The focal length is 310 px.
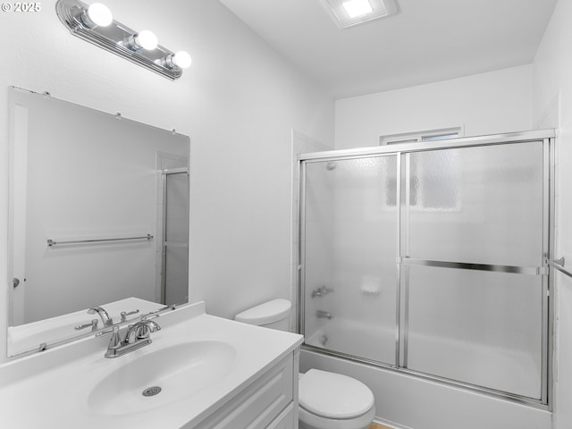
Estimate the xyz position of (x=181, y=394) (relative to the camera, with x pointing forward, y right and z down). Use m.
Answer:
(1.08, -0.36, 0.62)

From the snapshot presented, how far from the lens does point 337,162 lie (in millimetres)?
2352

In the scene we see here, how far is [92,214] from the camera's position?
1.15 m

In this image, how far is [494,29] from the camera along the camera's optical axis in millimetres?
1940

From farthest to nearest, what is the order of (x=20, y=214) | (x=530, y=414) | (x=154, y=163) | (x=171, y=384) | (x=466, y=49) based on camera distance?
(x=466, y=49), (x=530, y=414), (x=154, y=163), (x=171, y=384), (x=20, y=214)

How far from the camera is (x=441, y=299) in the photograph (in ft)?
6.50

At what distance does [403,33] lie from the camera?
78.5 inches

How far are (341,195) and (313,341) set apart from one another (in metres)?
1.16

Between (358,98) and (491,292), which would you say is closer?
(491,292)

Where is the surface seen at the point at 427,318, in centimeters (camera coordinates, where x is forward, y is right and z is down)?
(202, 91, 67)

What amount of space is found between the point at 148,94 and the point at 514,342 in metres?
2.31

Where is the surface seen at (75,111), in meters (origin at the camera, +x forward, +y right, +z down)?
(1.09, -0.73, -0.36)

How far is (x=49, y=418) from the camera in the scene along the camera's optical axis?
0.76 m

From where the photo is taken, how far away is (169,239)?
142 centimetres

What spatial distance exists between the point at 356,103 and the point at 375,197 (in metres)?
1.32

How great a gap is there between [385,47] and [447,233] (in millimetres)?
1324

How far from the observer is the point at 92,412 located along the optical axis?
81 cm

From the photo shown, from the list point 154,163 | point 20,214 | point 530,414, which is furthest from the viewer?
point 530,414

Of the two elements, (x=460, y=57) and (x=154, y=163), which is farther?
(x=460, y=57)

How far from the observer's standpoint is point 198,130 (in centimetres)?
158

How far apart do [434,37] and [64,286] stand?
7.90 feet

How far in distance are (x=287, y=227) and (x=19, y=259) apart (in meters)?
1.62

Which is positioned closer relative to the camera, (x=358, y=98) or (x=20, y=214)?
(x=20, y=214)
